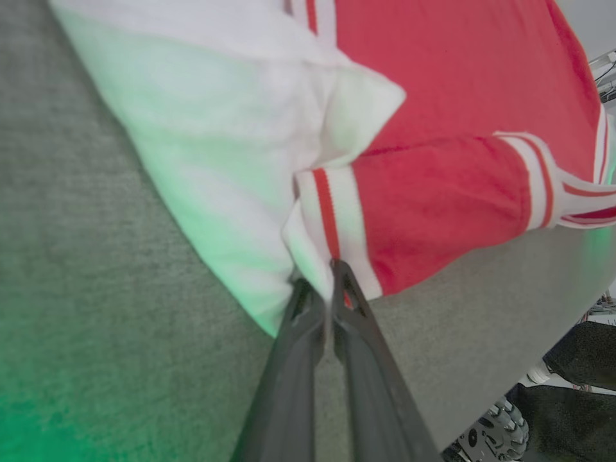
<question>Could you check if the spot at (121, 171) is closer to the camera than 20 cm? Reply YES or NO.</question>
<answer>YES</answer>
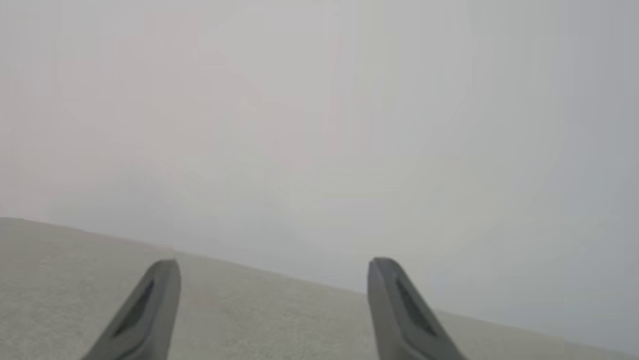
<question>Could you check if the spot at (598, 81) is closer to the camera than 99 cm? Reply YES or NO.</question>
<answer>YES</answer>
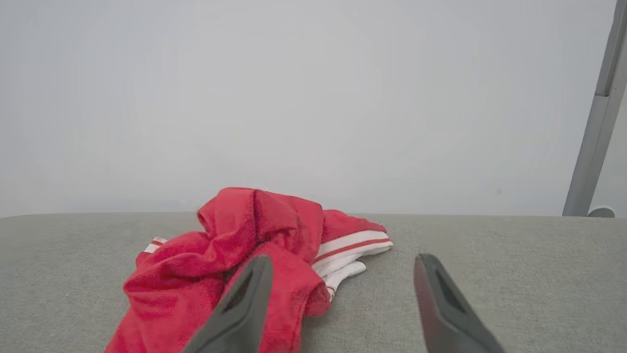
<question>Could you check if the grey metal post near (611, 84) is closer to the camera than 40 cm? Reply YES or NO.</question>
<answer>NO</answer>
